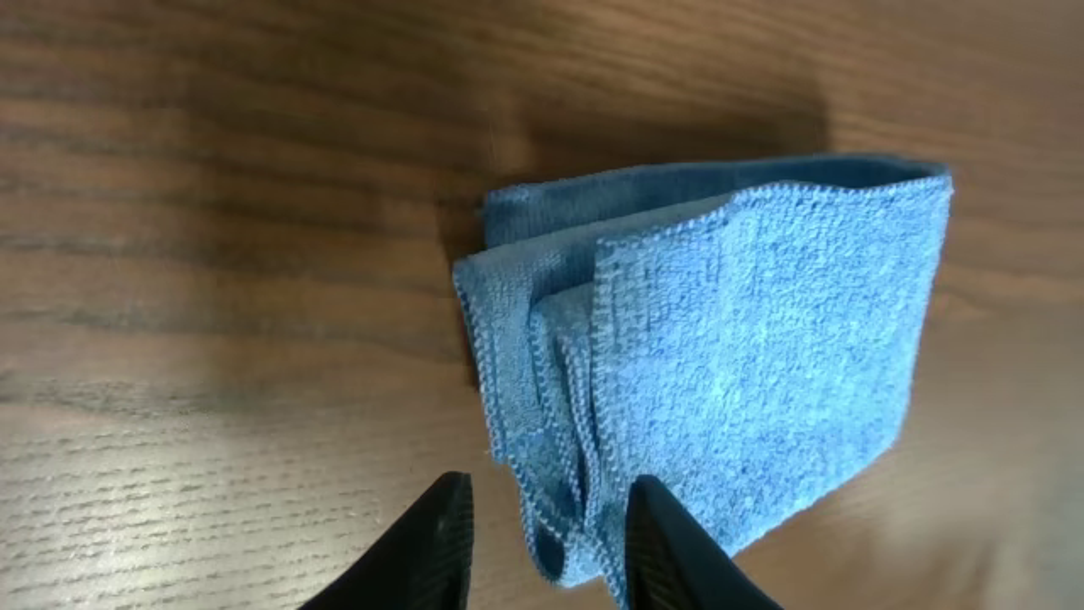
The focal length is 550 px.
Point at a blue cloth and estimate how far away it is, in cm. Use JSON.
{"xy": [695, 295], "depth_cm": 13.4}
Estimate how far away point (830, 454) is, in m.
0.181
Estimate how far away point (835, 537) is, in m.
0.257
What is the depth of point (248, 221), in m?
0.128
